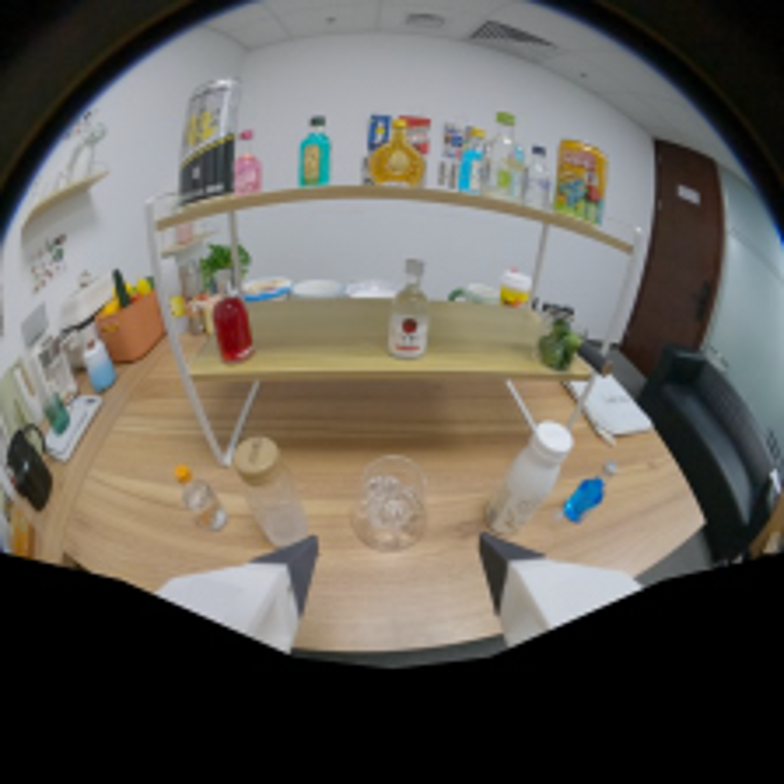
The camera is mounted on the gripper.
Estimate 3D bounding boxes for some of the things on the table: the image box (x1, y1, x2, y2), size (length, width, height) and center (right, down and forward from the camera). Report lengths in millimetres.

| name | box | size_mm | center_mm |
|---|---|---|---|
| glass jar with lid | [234, 438, 308, 546] | [43, 39, 147] | [-104, 109, 260] |
| white bottle | [486, 420, 574, 536] | [49, 38, 150] | [135, 102, 288] |
| clear drinking glass | [354, 455, 427, 550] | [76, 74, 72] | [-4, 124, 312] |
| small blue bottle | [564, 462, 616, 522] | [38, 29, 96] | [249, 127, 310] |

